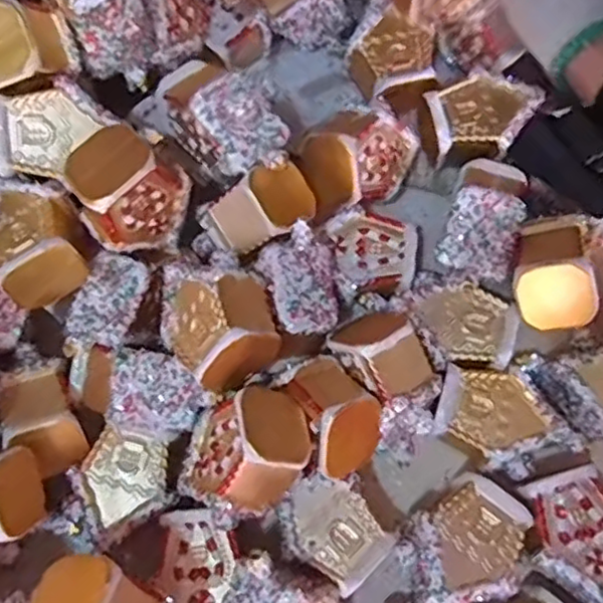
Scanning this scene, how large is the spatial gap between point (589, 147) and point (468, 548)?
9.81 inches

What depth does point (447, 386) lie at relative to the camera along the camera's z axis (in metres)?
0.441

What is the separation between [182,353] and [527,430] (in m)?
0.230

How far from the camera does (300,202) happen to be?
45.5 centimetres

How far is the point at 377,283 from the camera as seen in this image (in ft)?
1.549

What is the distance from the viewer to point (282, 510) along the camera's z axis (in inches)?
16.60

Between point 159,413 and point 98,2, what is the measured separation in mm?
263

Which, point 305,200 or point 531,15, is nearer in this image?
point 531,15

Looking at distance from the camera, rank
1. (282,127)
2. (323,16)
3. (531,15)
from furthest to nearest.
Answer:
(323,16) > (282,127) > (531,15)

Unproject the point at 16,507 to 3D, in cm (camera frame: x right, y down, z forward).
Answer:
(-16.6, 12.0, 37.8)

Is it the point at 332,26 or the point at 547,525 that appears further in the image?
the point at 332,26

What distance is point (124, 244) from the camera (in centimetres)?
43.5

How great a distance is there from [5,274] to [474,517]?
33.1cm

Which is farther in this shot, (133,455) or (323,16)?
(323,16)

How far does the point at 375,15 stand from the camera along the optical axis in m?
0.535

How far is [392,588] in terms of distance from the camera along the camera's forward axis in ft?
1.508

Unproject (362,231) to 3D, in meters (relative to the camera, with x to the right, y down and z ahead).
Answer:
(0.043, -0.050, 0.481)

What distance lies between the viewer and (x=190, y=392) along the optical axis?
43.2 centimetres

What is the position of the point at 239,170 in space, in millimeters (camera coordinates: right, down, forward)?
(-41, -86, 439)

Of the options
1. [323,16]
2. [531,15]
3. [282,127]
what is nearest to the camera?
[531,15]

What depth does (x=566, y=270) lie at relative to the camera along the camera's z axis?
0.436 m

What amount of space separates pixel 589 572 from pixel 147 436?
0.956 ft

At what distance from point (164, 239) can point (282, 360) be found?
0.116 m
